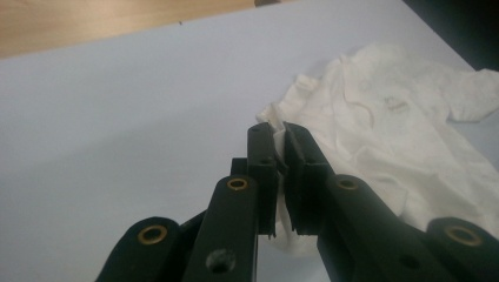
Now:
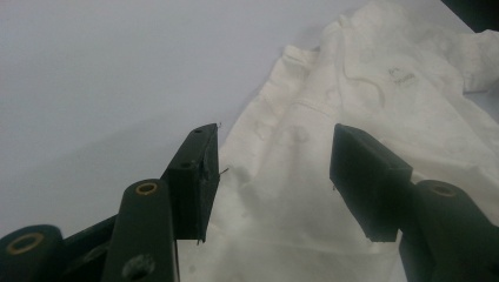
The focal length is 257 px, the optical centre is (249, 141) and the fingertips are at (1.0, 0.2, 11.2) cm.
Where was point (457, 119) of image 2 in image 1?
[438, 141]
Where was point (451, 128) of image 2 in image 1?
[432, 148]
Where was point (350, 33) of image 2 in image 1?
[349, 68]
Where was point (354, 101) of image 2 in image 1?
[350, 120]
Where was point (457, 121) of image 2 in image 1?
[438, 143]
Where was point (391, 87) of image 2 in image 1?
[382, 112]
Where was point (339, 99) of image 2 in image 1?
[331, 114]
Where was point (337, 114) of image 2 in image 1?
[329, 125]
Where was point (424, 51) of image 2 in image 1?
[419, 84]
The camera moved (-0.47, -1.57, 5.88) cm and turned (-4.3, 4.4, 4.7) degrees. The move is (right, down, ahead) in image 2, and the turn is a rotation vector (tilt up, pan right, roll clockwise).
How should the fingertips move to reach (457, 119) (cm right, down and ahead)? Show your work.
Match in image 1: (438, 141)
Lens distortion: small
Corrected for the turn = (438, 141) rotated by (4.3, -4.4, -4.7) degrees = (409, 108)
Disparity in x = 409 − 457 = -48 px
Pixels from centre = 409 − 249 = 160 px
Depth = (focal length × move right − pixels from centre × move ahead) ÷ disparity = (257 × (-0.47) − 160 × 5.88) ÷ (-48) = (-120.79 − 940.8) ÷ (-48) = -1061.59 ÷ (-48) = 22.1 cm
Right of the camera ≈ 18.1 cm
Down from the camera ≈ -1.9 cm
Offset = (right, down, depth) − fingertips = (18.1, -1.9, 22.1) − (1.0, 0.2, 11.2) = (17.1, -2.1, 10.9) cm
Between the fingers? no
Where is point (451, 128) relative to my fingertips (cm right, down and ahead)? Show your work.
Match in image 1: (432, 148)
Lens distortion: small
Corrected for the turn = (432, 148) rotated by (4.3, -4.4, -4.7) degrees = (403, 115)
Disparity in x = 403 − 451 = -48 px
Pixels from centre = 403 − 249 = 154 px
Depth = (focal length × move right − pixels from centre × move ahead) ÷ disparity = (257 × (-0.47) − 154 × 5.88) ÷ (-48) = (-120.79 − 905.52) ÷ (-48) = -1026.31 ÷ (-48) = 21.4 cm
Right of the camera ≈ 17.0 cm
Down from the camera ≈ -1.1 cm
Offset = (right, down, depth) − fingertips = (17.0, -1.1, 21.4) − (1.0, 0.2, 11.2) = (16.0, -1.3, 10.2) cm
Between the fingers? no
